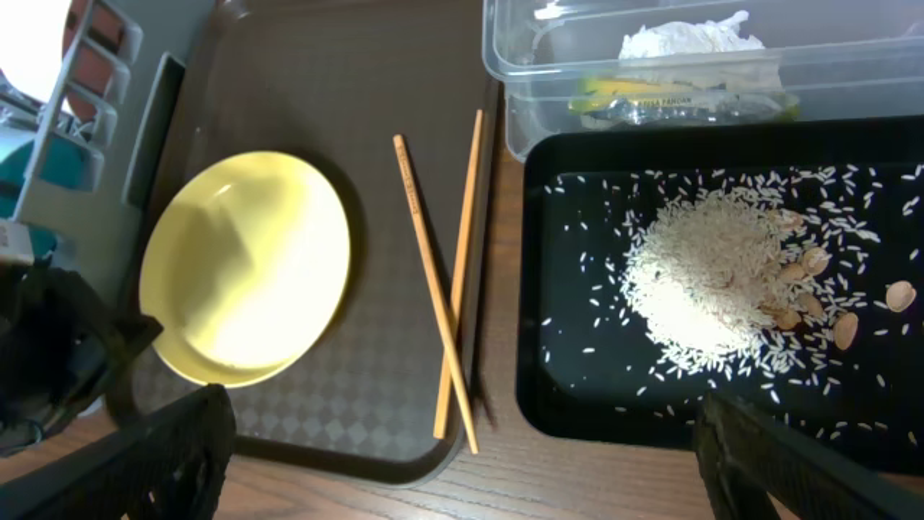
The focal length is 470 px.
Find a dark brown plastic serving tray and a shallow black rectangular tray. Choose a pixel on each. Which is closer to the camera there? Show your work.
Dark brown plastic serving tray: at (319, 77), depth ≈ 41.2 cm
Shallow black rectangular tray: at (575, 384), depth ≈ 29.8 cm
Comparison: 29.8 < 41.2
Closer to the camera: shallow black rectangular tray
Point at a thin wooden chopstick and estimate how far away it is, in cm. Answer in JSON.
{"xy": [443, 318], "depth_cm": 32.2}
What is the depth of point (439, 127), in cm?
36.9
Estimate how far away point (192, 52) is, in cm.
44.1
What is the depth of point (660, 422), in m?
0.280
